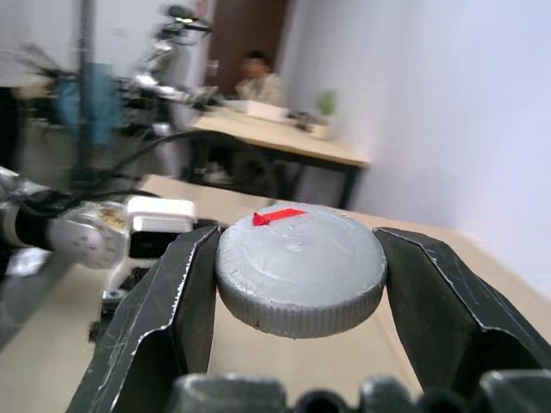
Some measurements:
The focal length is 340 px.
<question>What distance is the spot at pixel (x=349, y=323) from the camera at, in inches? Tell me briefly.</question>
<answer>Along the camera's viewing axis, the spot at pixel (x=349, y=323) is 3.2 in out.</answer>
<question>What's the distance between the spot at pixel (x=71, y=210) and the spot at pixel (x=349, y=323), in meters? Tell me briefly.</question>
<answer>Going straight from the spot at pixel (x=71, y=210) to the spot at pixel (x=349, y=323) covers 0.311 m.</answer>
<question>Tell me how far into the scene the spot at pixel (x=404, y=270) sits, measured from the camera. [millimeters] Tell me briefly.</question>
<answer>The distance between the lens and the spot at pixel (x=404, y=270) is 85 mm.</answer>
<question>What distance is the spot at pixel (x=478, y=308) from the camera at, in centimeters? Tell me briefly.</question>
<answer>The range from the camera to the spot at pixel (x=478, y=308) is 6.2 cm.</answer>
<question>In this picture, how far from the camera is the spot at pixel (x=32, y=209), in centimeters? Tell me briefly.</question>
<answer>In this image, the depth of the spot at pixel (x=32, y=209) is roughly 31.1 cm.</answer>
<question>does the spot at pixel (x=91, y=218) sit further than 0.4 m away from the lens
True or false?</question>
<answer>false</answer>
